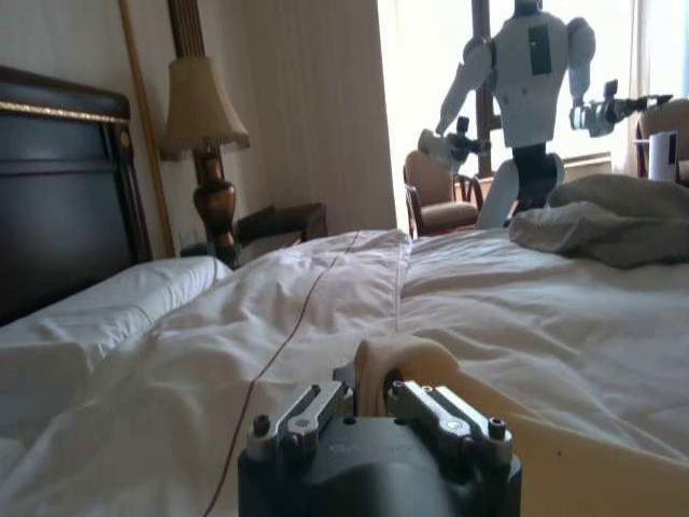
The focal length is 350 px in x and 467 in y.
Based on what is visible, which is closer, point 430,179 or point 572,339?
point 572,339

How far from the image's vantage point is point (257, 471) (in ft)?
0.396

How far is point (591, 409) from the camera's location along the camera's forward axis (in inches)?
15.90

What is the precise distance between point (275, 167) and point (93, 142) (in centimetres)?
192.1

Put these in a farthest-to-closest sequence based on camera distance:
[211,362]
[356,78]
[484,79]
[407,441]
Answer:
[356,78] > [484,79] > [211,362] > [407,441]

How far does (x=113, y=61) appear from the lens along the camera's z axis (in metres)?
1.473

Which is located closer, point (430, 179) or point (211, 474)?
point (211, 474)

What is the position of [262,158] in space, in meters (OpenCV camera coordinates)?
(-0.787, -0.691, 3.140)

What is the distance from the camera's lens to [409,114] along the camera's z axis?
3.977 m

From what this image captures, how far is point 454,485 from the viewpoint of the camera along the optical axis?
110 mm

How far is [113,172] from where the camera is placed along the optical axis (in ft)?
4.529

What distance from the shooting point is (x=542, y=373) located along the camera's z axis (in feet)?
1.538

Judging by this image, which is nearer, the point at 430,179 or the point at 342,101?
the point at 342,101

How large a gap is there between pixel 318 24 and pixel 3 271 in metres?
2.660

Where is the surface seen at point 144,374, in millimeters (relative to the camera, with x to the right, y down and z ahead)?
(-300, 123, 508)

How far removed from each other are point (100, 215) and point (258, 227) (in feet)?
3.866

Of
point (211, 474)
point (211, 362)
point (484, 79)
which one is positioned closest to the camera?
point (211, 474)

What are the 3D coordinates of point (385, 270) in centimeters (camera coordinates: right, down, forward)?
(9.0, 1.7, 87.6)

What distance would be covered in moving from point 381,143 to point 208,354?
274.7cm

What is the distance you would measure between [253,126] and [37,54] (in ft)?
6.239

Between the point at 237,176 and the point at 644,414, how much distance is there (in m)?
2.581

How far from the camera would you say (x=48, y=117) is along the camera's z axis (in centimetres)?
113.5

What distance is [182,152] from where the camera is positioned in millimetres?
1762
